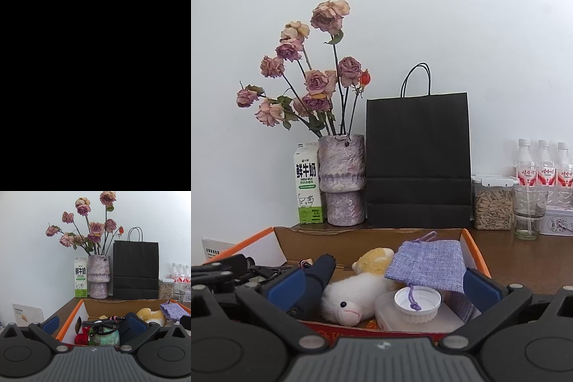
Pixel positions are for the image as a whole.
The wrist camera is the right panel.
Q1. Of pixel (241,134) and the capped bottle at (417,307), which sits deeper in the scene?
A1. Pixel (241,134) sits farther back.

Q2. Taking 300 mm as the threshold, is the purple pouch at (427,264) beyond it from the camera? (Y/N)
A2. N.

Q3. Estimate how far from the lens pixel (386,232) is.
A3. About 369 mm.

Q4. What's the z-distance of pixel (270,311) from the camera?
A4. Depth: 65 mm.

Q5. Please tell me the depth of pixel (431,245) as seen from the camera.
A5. I'd estimate 275 mm.

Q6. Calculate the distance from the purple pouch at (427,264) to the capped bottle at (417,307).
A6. That's roughly 63 mm.

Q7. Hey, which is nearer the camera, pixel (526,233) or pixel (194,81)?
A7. Pixel (526,233) is in front.

